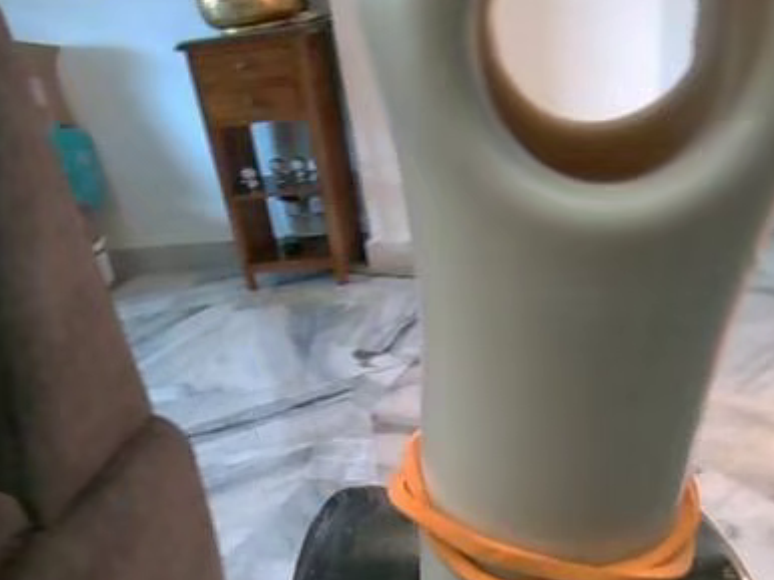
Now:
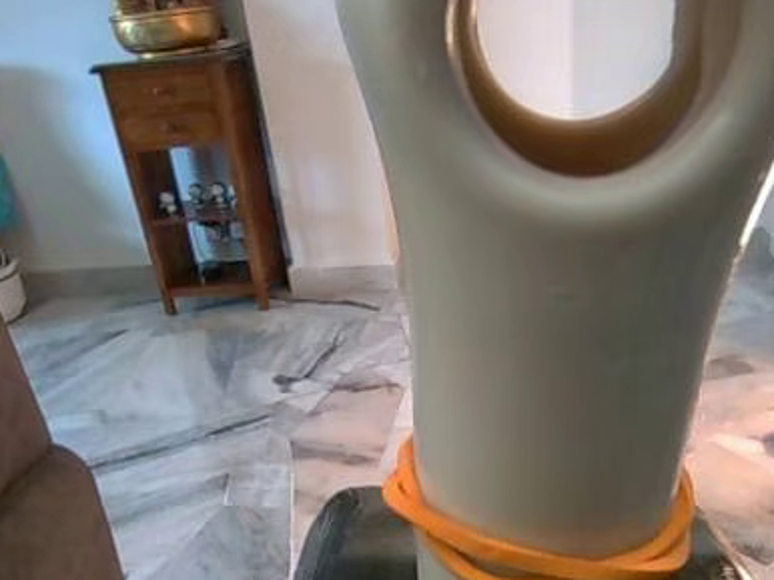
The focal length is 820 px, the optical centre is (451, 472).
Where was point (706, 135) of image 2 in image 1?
moved
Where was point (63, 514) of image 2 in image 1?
[165, 484]
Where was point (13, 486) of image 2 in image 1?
[118, 455]
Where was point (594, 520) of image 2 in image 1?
on the gripper
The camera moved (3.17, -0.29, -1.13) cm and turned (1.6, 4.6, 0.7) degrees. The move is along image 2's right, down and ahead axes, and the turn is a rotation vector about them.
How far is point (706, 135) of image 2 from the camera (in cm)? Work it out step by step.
Match in image 1: it moved, so can't triangulate
Depth ~ 7.4 cm
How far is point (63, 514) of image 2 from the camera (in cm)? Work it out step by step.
Match in image 1: (165, 484)
Lens distortion: small
With the camera's turn undone = (165, 484) rotated by (-1.6, -4.6, -0.7) degrees = (89, 512)
Disparity in x = 89 - 63 = 26 px
Pixels from centre = 89 - 451 = -362 px
Depth = (focal length * move right - pixels from centre * move ahead) / disparity = (820 * 3.17 - (-362) * (-1.13)) / 26 = (2599.4 - 409.06) / 26 = 2190.34 / 26 = 84.2 cm
